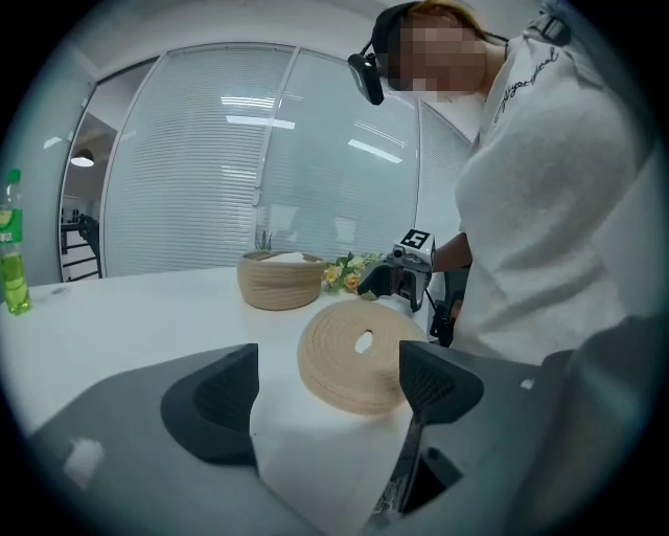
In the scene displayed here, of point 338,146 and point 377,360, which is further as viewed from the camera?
point 338,146

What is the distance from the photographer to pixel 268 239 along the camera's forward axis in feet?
2.63

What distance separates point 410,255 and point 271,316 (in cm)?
30.2

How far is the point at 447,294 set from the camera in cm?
117.1

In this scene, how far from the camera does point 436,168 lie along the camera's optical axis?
43.29 inches

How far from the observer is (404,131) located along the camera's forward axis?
93.2cm

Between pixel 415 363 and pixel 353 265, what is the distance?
40.0cm

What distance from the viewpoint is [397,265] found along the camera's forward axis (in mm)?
343

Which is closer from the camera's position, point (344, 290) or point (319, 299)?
point (319, 299)

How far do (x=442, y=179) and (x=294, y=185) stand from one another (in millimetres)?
1279

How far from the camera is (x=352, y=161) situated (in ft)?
2.84

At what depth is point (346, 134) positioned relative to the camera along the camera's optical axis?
815 mm

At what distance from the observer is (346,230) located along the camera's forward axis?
944mm

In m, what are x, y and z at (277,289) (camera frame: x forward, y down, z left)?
(0.254, 0.037, 0.098)

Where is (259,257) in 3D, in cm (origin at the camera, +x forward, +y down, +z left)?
(33.7, -2.4, 17.2)

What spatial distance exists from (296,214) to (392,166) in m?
0.75

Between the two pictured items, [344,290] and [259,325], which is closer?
[259,325]

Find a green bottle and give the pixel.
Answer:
(13,246)
